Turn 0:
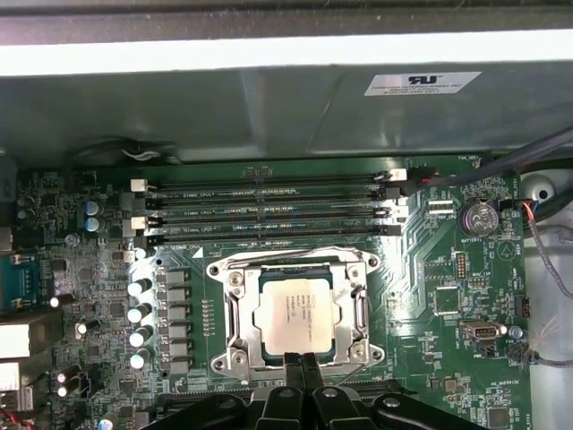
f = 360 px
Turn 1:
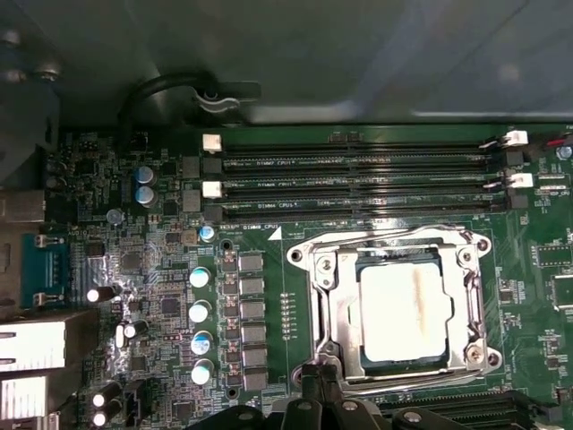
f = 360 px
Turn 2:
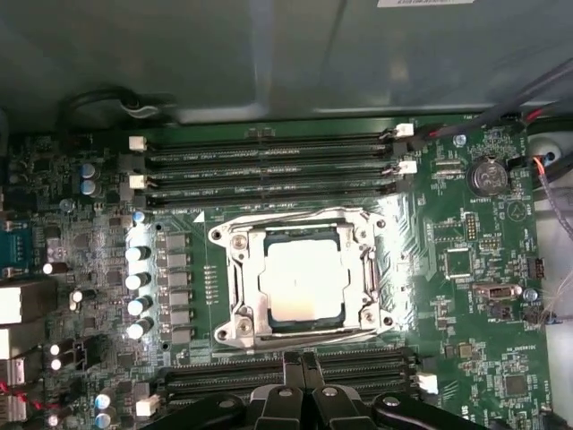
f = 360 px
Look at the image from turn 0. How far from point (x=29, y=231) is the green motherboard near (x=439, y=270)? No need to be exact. Approx. 237 mm
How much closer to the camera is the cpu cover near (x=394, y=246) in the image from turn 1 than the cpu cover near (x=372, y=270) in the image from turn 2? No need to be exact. 29 mm
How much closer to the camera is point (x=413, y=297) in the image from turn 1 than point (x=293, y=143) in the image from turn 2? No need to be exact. 40 mm
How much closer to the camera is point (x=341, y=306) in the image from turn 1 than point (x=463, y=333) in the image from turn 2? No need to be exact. 45 mm
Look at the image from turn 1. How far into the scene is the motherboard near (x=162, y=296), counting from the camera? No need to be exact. Approx. 159 mm
